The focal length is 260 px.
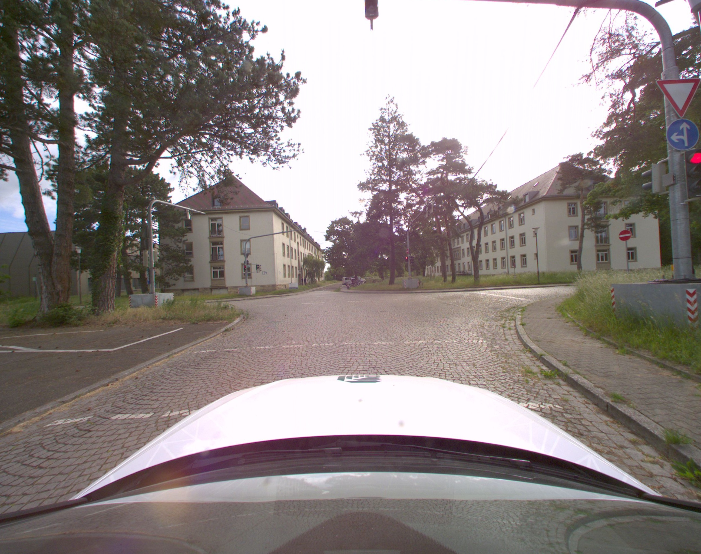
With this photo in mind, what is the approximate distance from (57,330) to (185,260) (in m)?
29.2

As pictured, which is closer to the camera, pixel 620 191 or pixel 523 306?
pixel 620 191

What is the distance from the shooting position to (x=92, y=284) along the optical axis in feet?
37.2

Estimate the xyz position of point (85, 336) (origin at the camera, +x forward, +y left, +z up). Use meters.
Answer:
(7.97, 8.20, -1.82)

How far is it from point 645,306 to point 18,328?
18.5 metres

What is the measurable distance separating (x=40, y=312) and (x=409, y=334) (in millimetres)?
15757

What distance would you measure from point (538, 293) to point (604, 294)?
1267cm

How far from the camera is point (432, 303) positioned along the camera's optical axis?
46.0ft

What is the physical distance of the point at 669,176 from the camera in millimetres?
5068

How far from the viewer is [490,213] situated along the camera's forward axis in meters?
25.0

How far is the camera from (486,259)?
56.0 metres

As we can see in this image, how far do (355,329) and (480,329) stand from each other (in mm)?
3460

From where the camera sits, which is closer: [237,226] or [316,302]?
[316,302]

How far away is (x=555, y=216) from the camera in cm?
3852

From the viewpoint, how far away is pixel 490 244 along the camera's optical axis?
5433cm

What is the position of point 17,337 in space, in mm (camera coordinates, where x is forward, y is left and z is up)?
(8074, 10391, -1875)

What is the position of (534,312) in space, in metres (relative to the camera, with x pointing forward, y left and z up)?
(9.34, -6.38, -1.31)

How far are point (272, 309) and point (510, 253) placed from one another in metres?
46.9

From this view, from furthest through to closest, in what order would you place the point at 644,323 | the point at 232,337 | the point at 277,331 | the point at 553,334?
1. the point at 277,331
2. the point at 232,337
3. the point at 553,334
4. the point at 644,323

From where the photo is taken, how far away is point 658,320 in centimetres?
460

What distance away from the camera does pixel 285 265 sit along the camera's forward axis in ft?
144

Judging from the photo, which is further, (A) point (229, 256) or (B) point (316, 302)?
(A) point (229, 256)

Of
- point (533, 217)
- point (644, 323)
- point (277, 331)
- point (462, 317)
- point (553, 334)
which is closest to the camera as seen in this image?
point (644, 323)
